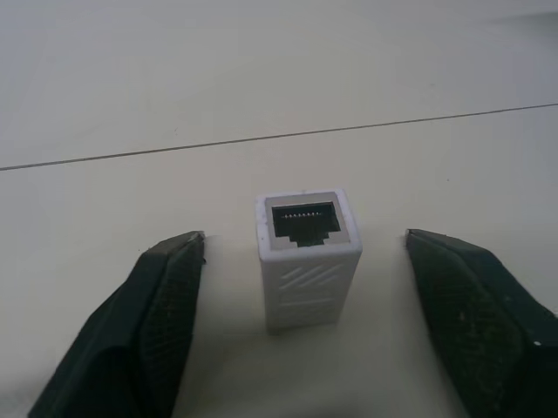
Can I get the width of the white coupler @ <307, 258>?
0.02 m.
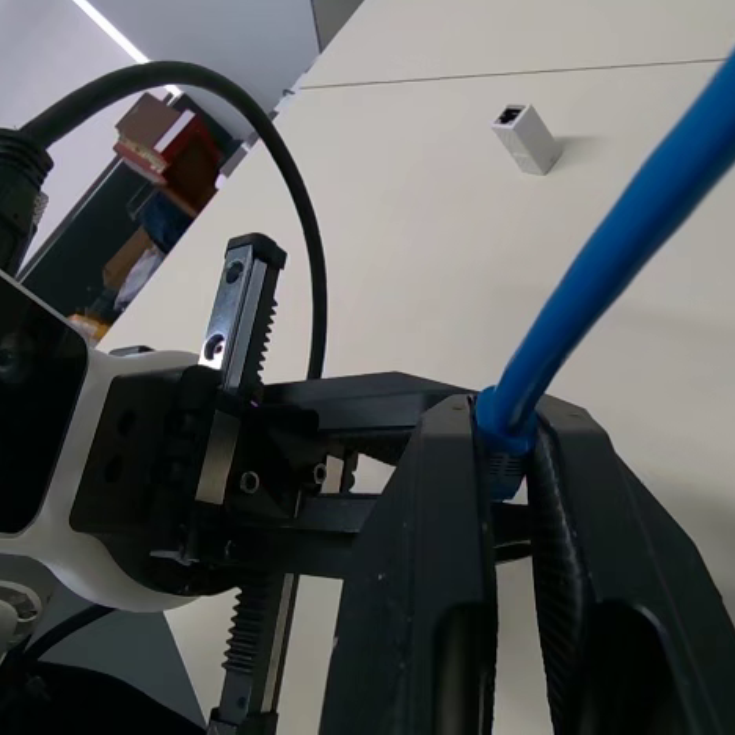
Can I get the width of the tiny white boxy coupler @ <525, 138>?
0.02 m.
